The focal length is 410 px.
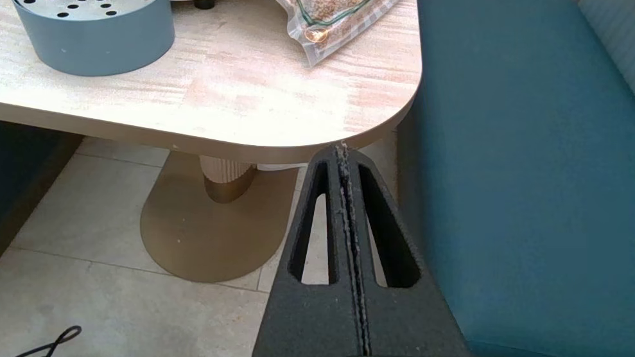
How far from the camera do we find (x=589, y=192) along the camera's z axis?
71.8 cm

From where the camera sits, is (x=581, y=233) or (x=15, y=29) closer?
(x=15, y=29)

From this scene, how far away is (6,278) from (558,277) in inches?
43.02

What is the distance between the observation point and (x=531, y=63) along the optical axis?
949 mm

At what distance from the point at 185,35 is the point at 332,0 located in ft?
0.460

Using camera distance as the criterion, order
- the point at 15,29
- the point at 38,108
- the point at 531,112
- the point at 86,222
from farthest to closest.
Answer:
the point at 86,222 > the point at 531,112 > the point at 15,29 > the point at 38,108

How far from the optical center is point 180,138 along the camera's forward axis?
30.1cm

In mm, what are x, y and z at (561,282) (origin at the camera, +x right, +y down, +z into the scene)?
(353, 150, 602)

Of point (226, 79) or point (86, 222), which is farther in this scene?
point (86, 222)

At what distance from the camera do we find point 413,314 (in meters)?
0.074

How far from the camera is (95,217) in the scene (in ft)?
3.304

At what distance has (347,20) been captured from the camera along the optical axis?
14.82 inches

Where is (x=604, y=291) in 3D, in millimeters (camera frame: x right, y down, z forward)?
(415, 163, 602)

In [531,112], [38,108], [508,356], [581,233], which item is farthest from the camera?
[531,112]

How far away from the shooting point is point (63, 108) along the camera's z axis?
29.9 cm

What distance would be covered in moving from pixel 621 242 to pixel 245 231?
75.2 cm

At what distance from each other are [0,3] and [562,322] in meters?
0.762

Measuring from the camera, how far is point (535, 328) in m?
0.560

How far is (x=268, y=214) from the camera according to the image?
1055 mm

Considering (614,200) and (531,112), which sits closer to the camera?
(614,200)

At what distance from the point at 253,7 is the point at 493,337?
511mm

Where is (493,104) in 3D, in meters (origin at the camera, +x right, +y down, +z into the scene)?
(0.356, -0.149, 0.842)

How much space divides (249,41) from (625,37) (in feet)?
3.460
